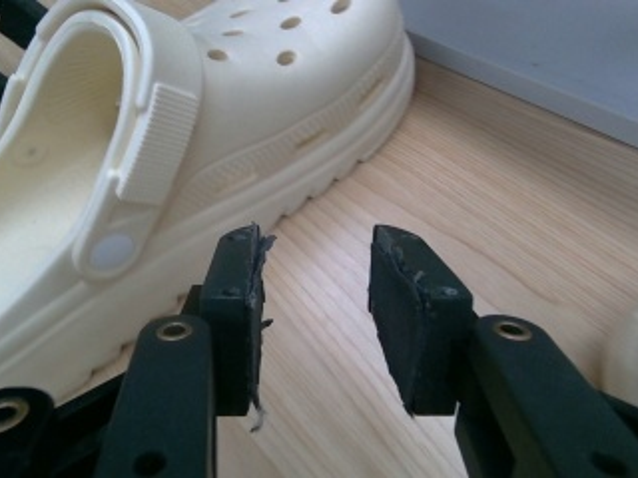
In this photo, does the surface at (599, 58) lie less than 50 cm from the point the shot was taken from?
yes
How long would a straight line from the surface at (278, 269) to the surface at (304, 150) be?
Around 5.3 cm.
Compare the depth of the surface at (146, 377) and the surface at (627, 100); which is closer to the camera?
It looks like the surface at (146, 377) is nearer.
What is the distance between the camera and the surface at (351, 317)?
Depth: 17.5 cm.
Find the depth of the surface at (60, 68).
Close to 15.7 cm.
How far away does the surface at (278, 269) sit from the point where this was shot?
Close to 19.1 cm.
